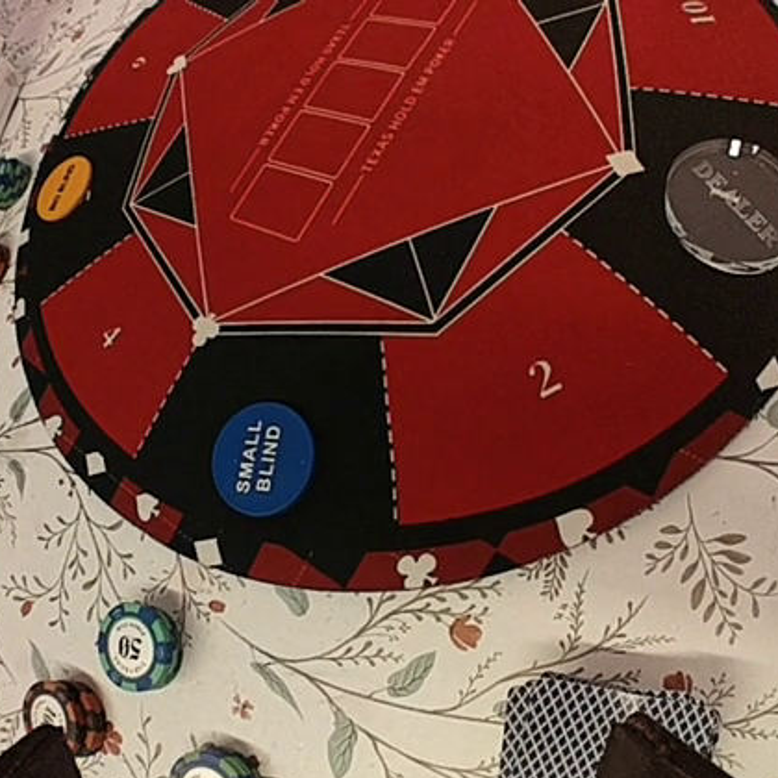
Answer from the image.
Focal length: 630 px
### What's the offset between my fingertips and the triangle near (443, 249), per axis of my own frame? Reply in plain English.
2 inches right, 2 inches up and 8 inches forward to reach the triangle near (443, 249).

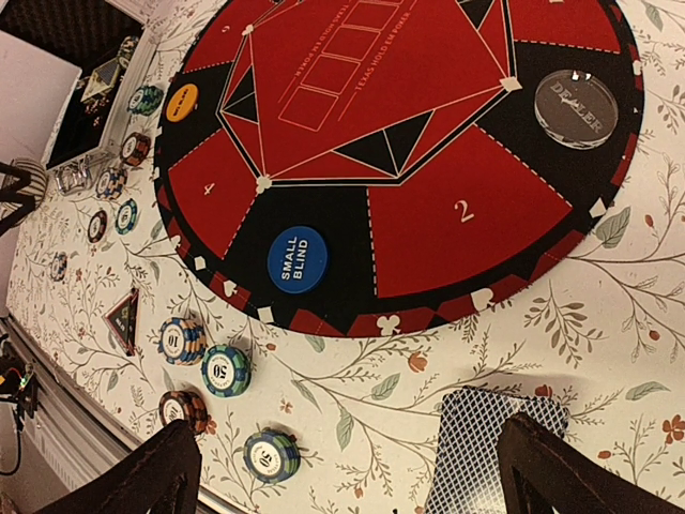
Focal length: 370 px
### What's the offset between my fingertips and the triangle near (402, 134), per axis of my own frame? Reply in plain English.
2 inches right, 2 inches up and 8 inches forward to reach the triangle near (402, 134).

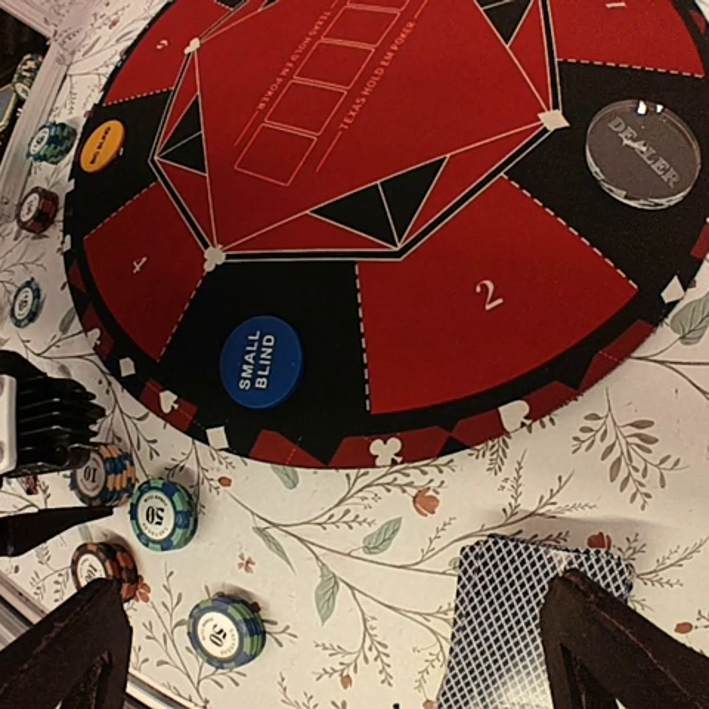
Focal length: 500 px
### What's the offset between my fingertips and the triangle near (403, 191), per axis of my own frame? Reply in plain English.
2 inches right, 2 inches up and 8 inches forward to reach the triangle near (403, 191).

